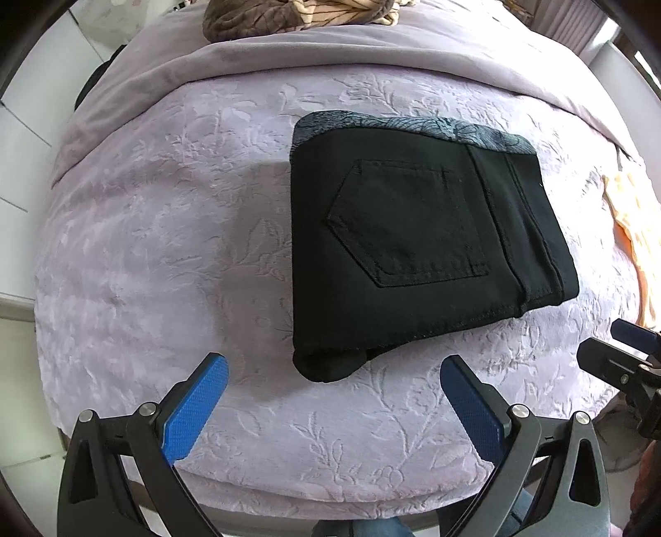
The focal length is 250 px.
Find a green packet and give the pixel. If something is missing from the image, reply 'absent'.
absent
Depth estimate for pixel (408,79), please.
274 mm
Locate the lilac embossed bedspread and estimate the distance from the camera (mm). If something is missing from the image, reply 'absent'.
(157,247), 235 mm
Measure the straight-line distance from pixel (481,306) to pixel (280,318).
166 mm
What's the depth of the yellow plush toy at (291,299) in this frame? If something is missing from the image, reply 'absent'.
absent
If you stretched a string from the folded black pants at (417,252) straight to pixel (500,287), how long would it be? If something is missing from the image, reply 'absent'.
75 mm
